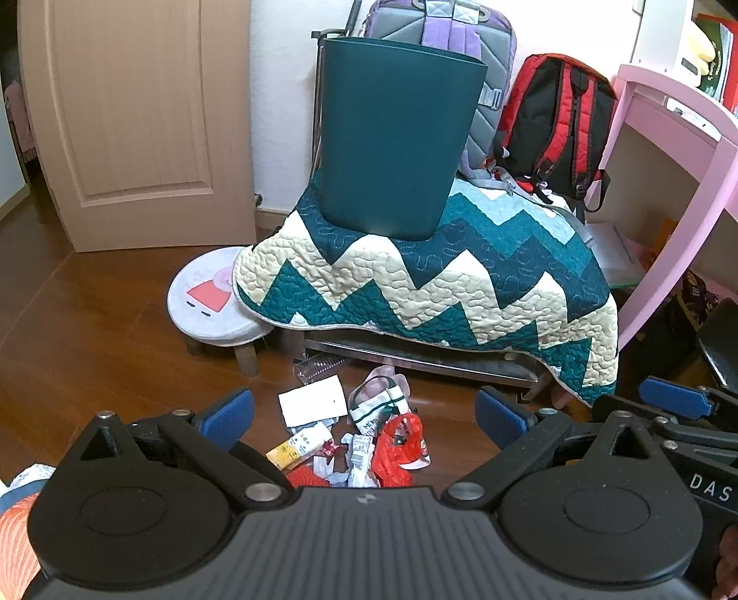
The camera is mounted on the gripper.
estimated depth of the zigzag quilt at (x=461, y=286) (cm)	53.8
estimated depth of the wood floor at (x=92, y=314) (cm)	82.3
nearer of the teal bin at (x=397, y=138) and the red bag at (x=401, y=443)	teal bin
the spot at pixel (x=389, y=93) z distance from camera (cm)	36.8
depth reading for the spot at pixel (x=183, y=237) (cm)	103.4
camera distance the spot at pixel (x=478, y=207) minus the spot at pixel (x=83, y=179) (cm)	-13.2
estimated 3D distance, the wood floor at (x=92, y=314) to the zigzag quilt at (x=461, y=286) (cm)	103.2
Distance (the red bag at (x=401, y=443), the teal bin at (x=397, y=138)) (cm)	54.5
